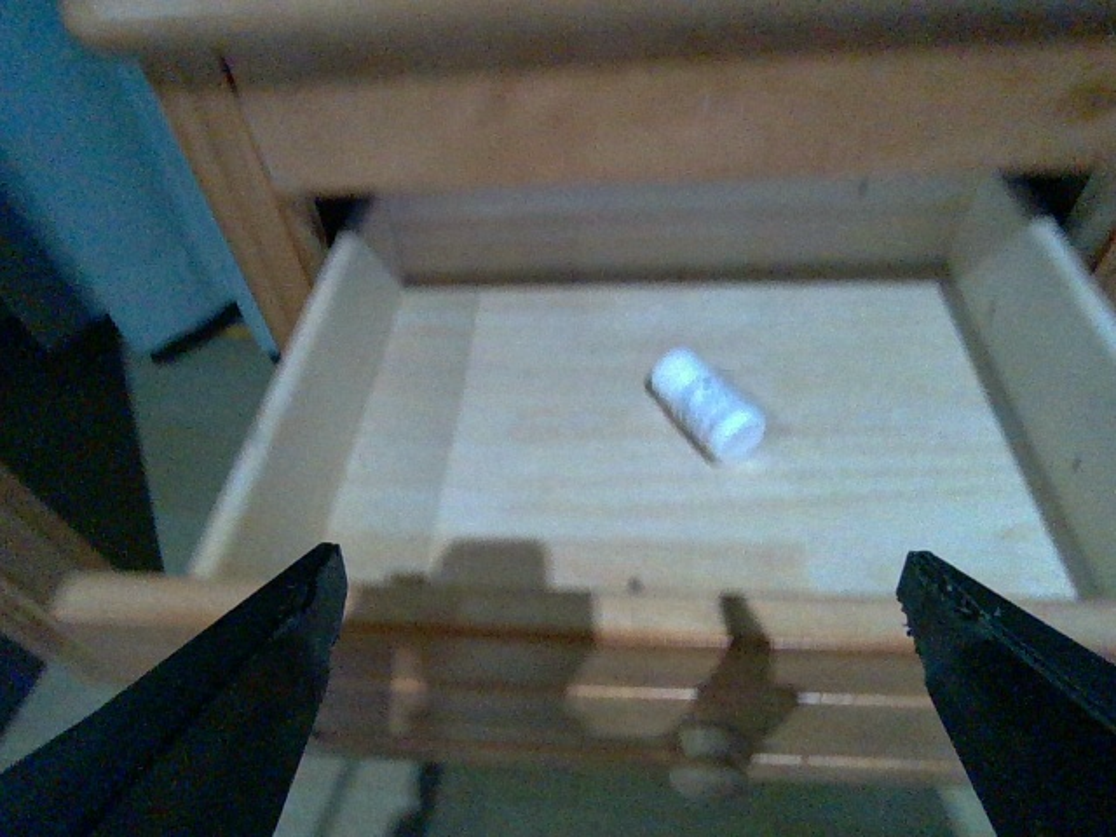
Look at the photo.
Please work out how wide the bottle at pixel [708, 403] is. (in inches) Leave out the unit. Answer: 1.4
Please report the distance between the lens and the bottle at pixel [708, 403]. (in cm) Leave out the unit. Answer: 33.5
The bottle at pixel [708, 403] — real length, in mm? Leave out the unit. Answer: 68
